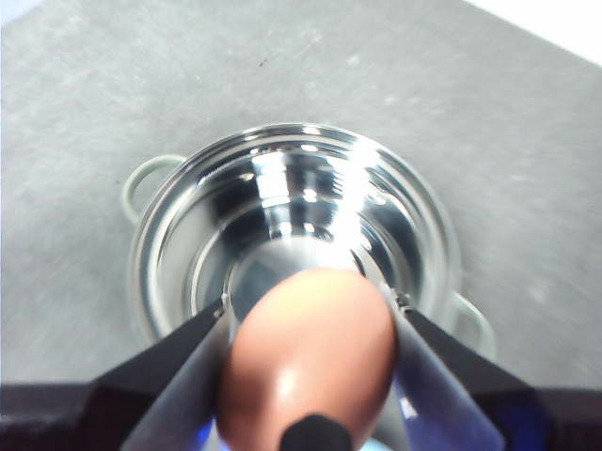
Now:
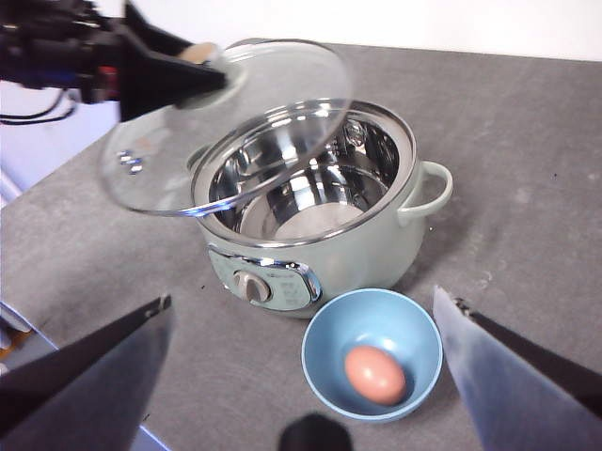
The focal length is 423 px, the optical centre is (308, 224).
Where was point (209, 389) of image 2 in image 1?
out of view
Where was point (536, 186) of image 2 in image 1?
[559, 281]
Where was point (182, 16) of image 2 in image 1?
out of view
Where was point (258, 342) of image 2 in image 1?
hidden
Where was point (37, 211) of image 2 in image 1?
out of view
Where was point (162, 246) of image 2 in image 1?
[87, 247]
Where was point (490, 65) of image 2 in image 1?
[546, 62]
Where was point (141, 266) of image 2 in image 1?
[57, 274]
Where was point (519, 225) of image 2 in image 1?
[529, 334]
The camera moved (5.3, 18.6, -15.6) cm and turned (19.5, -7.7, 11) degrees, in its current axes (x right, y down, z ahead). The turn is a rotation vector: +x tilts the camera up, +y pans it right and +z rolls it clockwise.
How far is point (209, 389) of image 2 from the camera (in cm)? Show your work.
In image 1: out of view, so can't triangulate
Depth by eye ≈ 43.0 cm
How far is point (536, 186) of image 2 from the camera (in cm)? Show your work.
In image 1: (559, 281)
Lens distortion: small
Without the rotation = (559, 281) rotated by (-19.5, 7.7, -11) degrees = (697, 386)
Shift in y = 386 - 186 = 200 px
Pixels from centre = 386 - 224 = 162 px
Depth = (focal length × move down - pixels from centre × move ahead) / shift = (423 × 18.6 - 162 × (-15.6)) / 200 = (7867.8 - (-2527.2)) / 200 = 10395 / 200 = 52.0 cm
